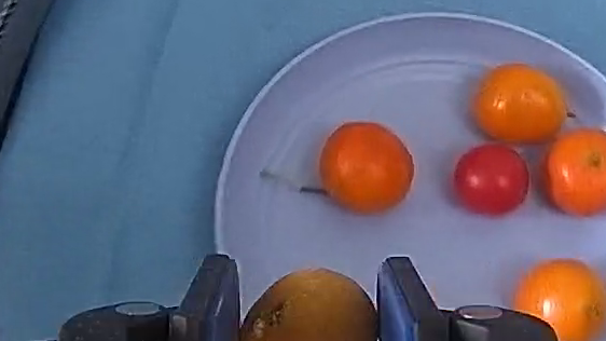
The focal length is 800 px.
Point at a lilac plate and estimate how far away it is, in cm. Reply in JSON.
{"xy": [409, 73], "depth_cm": 35.3}
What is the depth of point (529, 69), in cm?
33.6
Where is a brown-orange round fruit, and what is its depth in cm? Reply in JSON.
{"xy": [367, 166], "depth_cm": 30.9}
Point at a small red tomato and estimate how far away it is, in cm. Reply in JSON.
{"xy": [493, 180], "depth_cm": 31.5}
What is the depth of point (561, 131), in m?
0.34
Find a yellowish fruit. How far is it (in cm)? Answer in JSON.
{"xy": [307, 337], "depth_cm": 12.4}
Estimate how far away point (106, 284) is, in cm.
30.1
